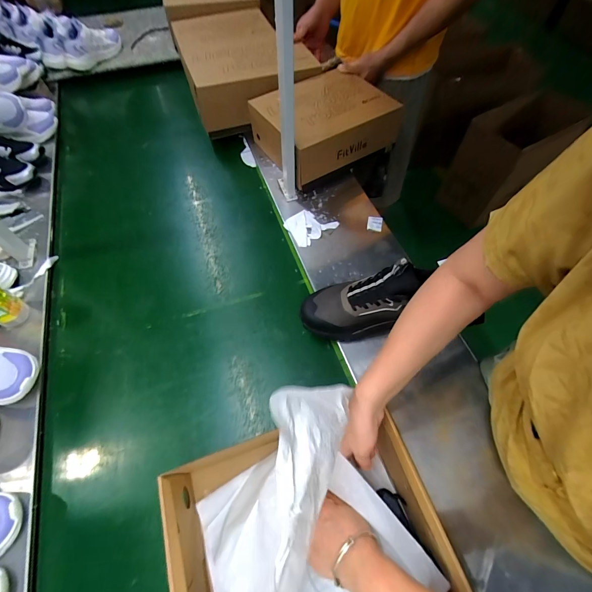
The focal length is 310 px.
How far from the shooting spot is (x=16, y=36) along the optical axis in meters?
1.005

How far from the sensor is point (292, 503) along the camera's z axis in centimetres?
25.3

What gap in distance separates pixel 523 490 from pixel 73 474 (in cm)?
68.2

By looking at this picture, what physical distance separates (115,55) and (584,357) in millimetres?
1436

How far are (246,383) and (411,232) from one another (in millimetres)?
1270

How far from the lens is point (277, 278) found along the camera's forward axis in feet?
2.362

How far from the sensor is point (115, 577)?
0.459 meters

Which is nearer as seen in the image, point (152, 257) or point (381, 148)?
point (152, 257)

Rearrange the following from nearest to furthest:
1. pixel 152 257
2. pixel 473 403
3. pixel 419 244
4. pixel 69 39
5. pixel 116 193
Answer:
pixel 473 403
pixel 152 257
pixel 116 193
pixel 69 39
pixel 419 244

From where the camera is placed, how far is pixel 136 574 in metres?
0.465

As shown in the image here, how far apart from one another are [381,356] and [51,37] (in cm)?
134.9

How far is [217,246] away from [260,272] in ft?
0.443

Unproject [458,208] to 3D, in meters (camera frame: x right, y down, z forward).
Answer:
(0.797, -0.433, 1.512)

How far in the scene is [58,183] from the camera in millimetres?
845

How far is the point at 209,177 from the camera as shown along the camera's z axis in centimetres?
86.7

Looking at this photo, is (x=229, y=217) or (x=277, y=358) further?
(x=229, y=217)

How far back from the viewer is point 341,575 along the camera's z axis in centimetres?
35.8

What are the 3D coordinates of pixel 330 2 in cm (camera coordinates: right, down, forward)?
(10.8, -91.4, 95.9)

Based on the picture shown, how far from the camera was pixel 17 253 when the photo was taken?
26.77 inches

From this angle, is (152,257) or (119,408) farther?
(152,257)

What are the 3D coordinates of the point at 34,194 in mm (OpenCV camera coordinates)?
(-697, -269, 819)

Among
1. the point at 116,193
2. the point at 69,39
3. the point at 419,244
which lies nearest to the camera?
the point at 116,193

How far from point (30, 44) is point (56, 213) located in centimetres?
69.5
